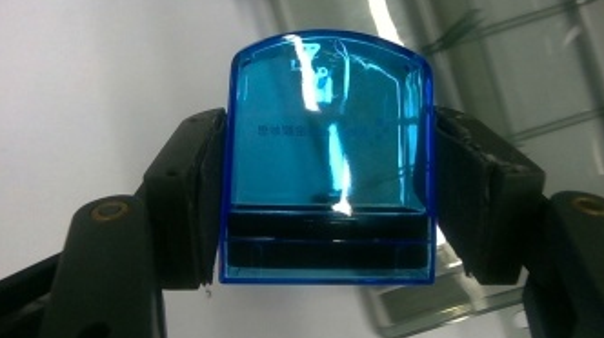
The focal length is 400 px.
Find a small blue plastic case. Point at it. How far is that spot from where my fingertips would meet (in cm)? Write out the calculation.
Where the fingertips would meet: pixel (327, 170), depth ≈ 11.2 cm
Small blue plastic case: pixel (330, 224), depth ≈ 8.4 cm
Ahead = object depth - fingertip depth = 8.4 - 11.2 = -2.8 cm
Right of the fingertips ≈ -0.2 cm
Down from the fingertips ≈ 1.0 cm
Total distance = √(ahead² + right² + down²) = √((-2.8)² + (-0.2)² + 1.0²) = 3.0 cm
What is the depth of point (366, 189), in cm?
8.6
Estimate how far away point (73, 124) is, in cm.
18.3
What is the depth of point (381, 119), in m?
0.087
